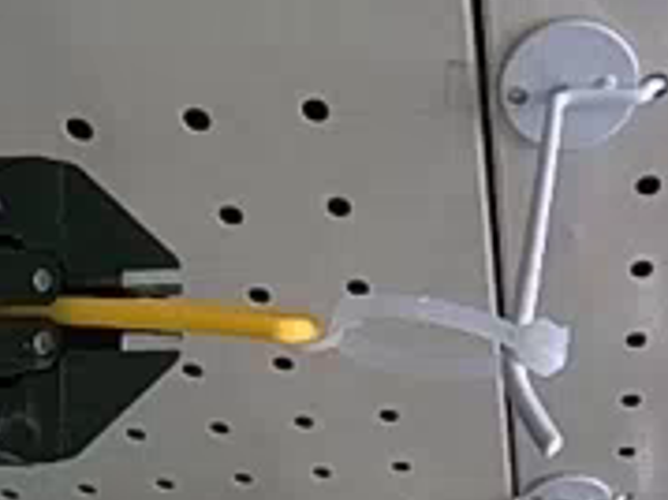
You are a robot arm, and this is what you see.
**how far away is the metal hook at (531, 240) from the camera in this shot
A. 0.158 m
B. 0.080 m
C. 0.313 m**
A

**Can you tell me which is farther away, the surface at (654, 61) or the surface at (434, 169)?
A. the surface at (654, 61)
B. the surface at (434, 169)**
B

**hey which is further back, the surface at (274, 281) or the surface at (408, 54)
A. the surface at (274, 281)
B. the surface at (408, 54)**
A

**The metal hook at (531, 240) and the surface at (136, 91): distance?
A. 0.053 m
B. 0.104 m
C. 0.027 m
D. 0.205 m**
B

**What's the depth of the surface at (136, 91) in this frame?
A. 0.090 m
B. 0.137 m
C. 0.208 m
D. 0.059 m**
C

